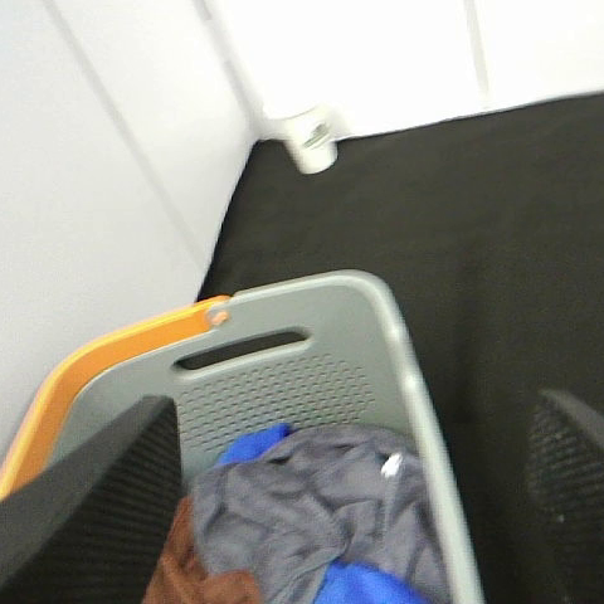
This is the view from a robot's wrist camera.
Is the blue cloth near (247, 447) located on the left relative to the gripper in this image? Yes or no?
yes
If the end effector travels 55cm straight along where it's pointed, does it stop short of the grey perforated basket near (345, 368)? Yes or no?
no
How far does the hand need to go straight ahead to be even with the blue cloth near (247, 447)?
351mm
